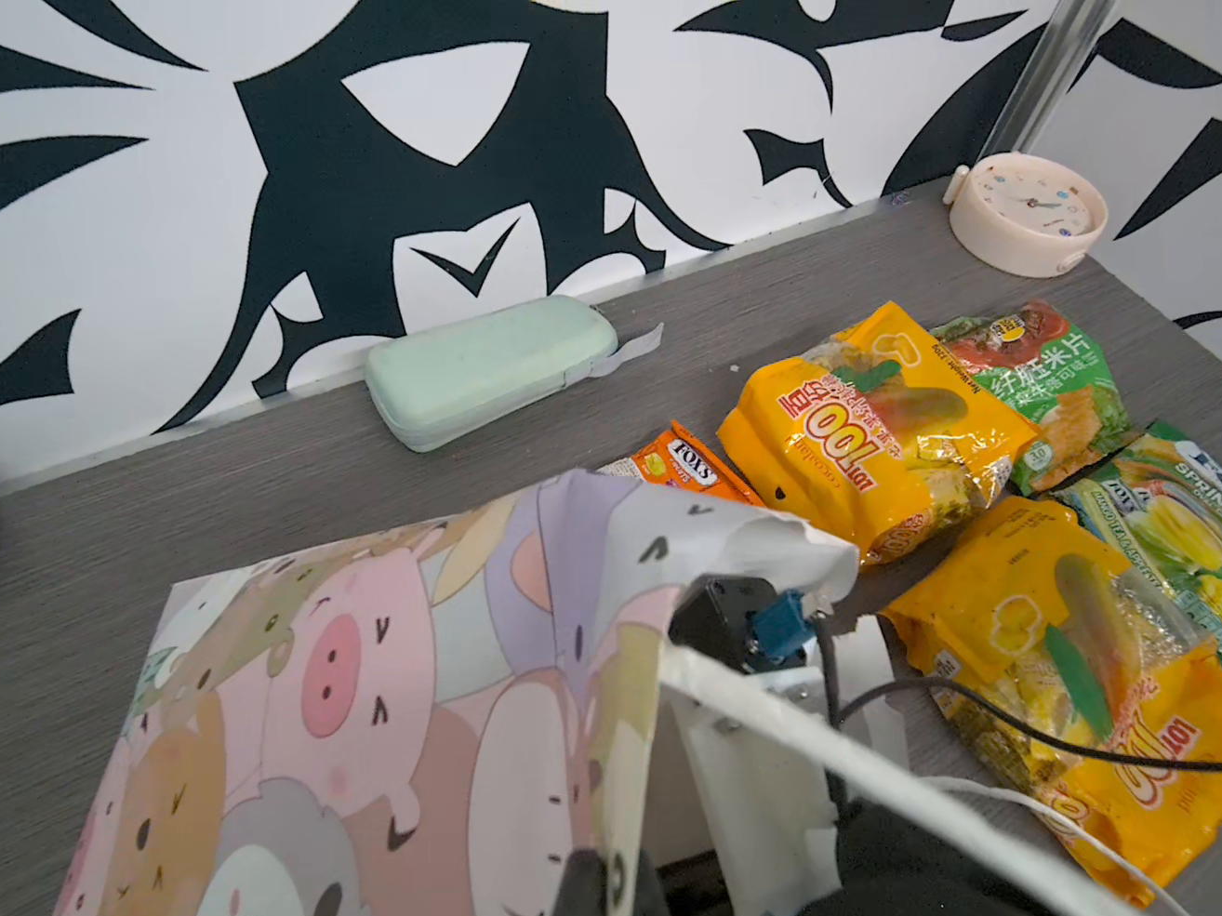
Query: Suppose the picture is shown in a mirror. Does the green snack packet at 1197,528 then appear on the left?
Result: yes
Query: If the green snack packet at 1197,528 drifted to the right in the image and the smaller orange packet at 676,462 didn't move, would the two get closer horizontally?
Result: no
